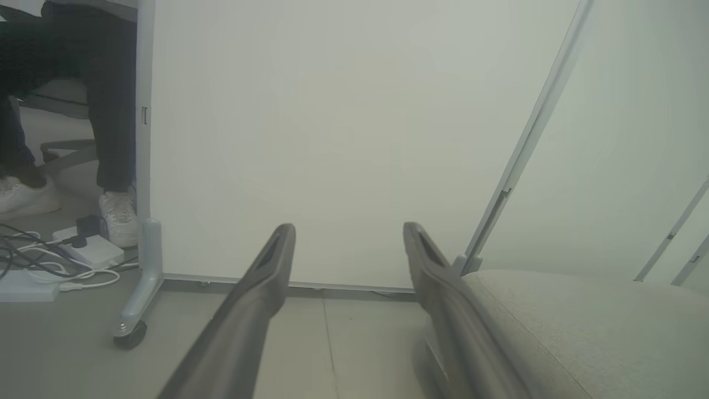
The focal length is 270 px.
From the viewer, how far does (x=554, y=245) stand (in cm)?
108.1

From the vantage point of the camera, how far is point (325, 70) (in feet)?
1.993

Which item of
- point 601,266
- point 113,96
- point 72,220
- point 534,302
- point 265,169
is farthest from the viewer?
point 601,266

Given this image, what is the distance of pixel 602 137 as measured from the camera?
0.887 m

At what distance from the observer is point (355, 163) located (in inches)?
28.48

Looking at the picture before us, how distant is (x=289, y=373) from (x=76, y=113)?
1.097 m

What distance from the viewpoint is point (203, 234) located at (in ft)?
2.324

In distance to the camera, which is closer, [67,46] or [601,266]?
[67,46]

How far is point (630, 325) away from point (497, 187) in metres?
0.486

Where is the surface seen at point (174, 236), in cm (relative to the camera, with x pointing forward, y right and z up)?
(69.4, -46.8, -6.6)

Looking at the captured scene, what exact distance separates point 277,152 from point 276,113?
91mm

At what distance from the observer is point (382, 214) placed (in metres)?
0.817

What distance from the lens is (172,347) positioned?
2.082 feet

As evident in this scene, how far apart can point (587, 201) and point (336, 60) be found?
1.070 m

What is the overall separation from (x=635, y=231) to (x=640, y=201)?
7.06 inches

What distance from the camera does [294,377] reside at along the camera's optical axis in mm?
651

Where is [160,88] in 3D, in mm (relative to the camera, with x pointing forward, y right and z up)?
(548, -405, 256)

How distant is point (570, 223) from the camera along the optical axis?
1044 millimetres

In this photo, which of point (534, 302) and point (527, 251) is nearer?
point (534, 302)

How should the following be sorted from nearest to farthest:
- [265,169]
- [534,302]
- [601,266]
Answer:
[534,302] < [265,169] < [601,266]

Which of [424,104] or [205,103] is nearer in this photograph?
[205,103]

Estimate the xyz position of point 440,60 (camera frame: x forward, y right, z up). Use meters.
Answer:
(0.660, 0.213, 0.374)

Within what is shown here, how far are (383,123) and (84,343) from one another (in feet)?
2.872
